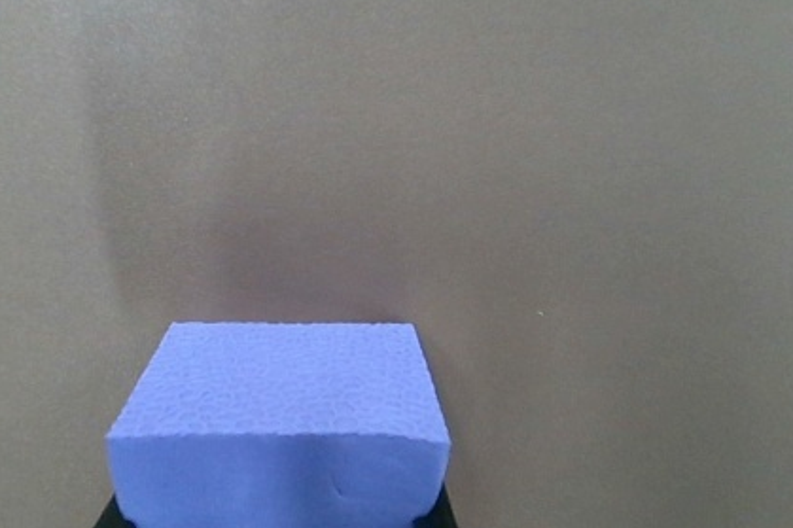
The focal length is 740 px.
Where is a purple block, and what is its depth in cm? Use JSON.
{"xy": [279, 451], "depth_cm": 12.6}
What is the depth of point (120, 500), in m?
0.13
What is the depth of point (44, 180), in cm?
17.7
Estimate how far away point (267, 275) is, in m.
0.18
